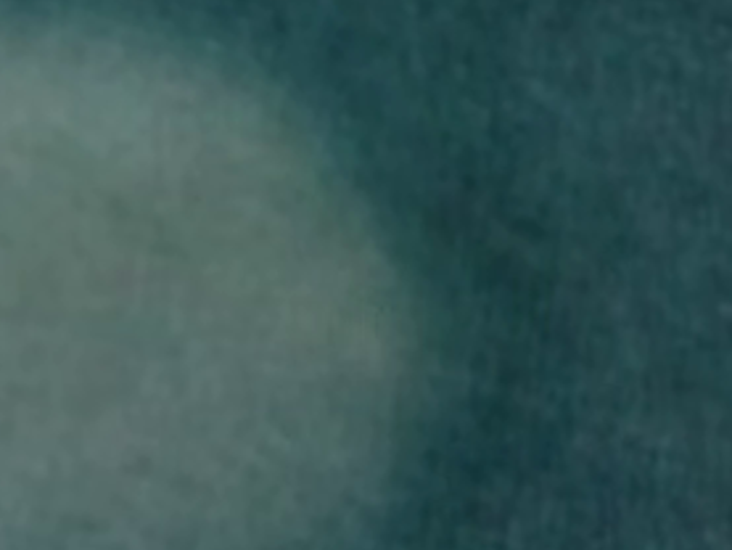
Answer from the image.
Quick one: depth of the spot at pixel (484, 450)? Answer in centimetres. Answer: 22.4 centimetres
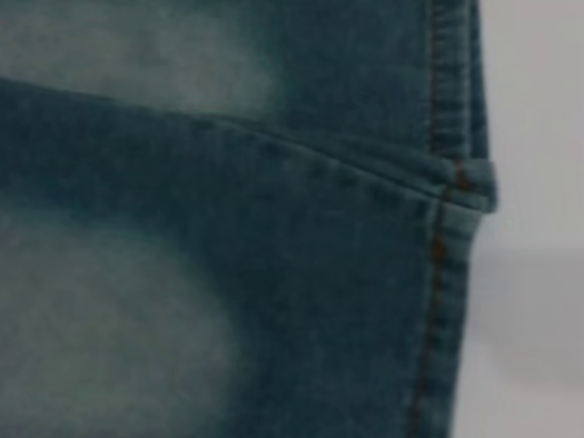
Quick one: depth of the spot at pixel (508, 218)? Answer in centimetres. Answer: 28.0 centimetres
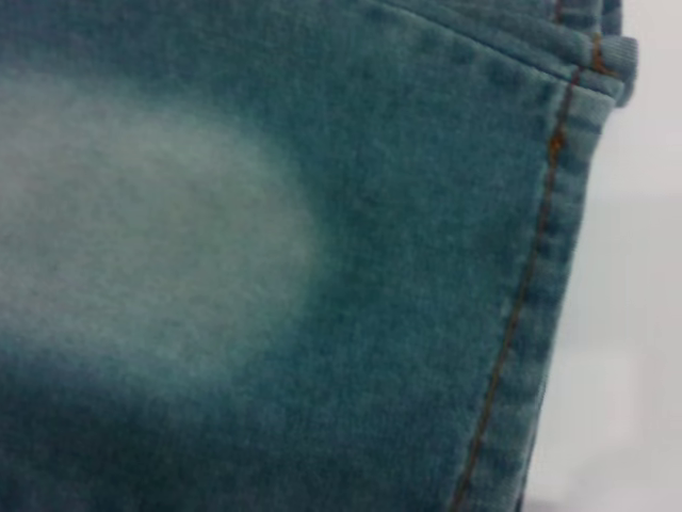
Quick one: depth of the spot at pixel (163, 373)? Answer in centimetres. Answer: 20.4 centimetres
